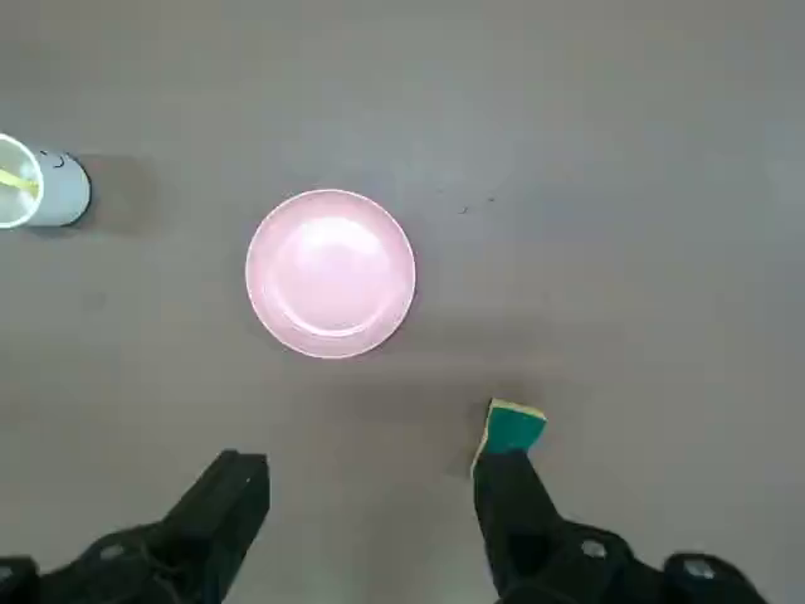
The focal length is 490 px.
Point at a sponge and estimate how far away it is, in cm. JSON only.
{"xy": [512, 428], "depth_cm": 59.5}
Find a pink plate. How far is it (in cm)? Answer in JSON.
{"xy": [331, 276], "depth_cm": 58.9}
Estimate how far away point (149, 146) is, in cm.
57.1
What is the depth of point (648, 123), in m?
0.57
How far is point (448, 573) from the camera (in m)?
0.65
